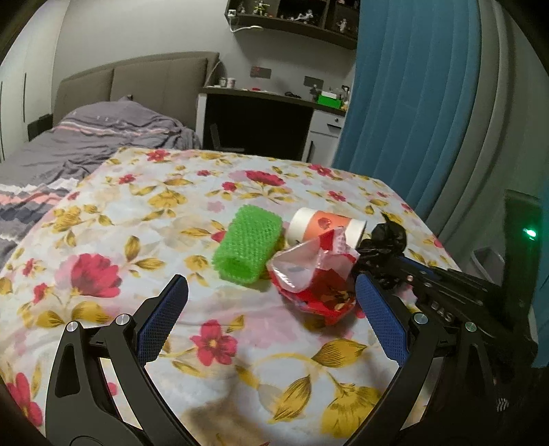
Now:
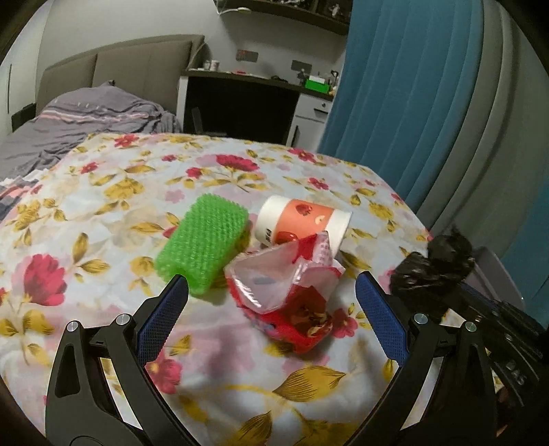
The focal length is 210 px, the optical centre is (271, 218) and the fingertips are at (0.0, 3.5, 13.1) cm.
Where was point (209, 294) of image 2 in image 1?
[257, 283]
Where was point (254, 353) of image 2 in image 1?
[295, 327]
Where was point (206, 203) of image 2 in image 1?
[248, 212]
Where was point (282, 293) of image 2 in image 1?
[309, 276]
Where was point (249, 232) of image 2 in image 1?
[284, 237]
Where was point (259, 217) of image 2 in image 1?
[291, 224]
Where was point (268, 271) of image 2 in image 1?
[298, 262]
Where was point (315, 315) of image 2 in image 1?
[339, 293]
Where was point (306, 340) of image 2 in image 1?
[334, 313]
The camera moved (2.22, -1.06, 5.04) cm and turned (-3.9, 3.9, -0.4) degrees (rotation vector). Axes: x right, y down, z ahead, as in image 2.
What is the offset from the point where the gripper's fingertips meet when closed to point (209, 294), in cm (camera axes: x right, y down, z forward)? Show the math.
Same point in image 1: (257, 283)
Lens distortion: too large to triangulate
Estimated depth ≈ 16.4 cm
Right of the camera ≈ -5.3 cm
Down from the camera ≈ 6.5 cm
Offset = (right, down, depth) - fingertips = (-5.3, 6.5, 16.4) - (0.0, 3.5, 13.1) = (-5.3, 3.0, 3.3) cm
If I closed now, would that point be between the fingertips? no
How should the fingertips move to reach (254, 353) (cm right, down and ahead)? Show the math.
Same point in image 1: (295, 327)
Lens distortion: too large to triangulate
Estimated depth ≈ 13.3 cm
Right of the camera ≈ -1.3 cm
Down from the camera ≈ 10.2 cm
Offset = (right, down, depth) - fingertips = (-1.3, 10.2, 13.3) - (0.0, 3.5, 13.1) = (-1.3, 6.7, 0.2) cm
If I closed now, would that point be between the fingertips? no
